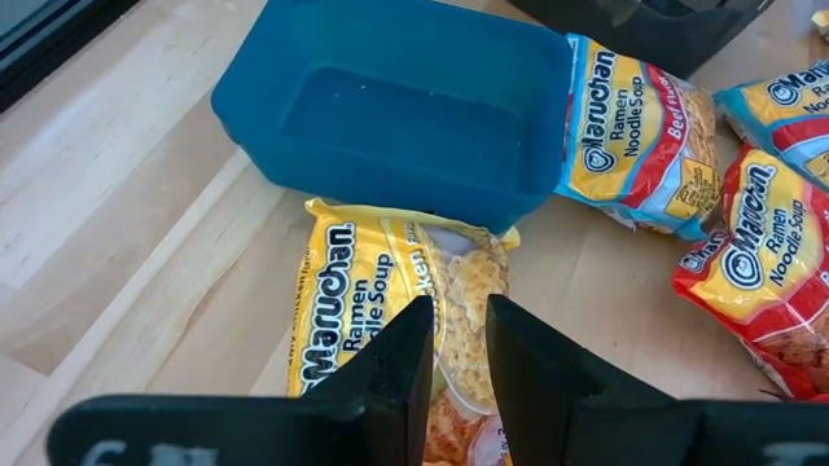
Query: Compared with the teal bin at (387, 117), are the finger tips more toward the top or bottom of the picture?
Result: The finger tips are nearer the bottom of the picture than the teal bin at (387, 117).
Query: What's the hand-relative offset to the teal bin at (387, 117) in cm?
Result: That's 3.3 cm left, 3.4 cm up and 21.8 cm forward.
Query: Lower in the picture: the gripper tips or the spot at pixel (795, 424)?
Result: The spot at pixel (795, 424) is lower in the picture.
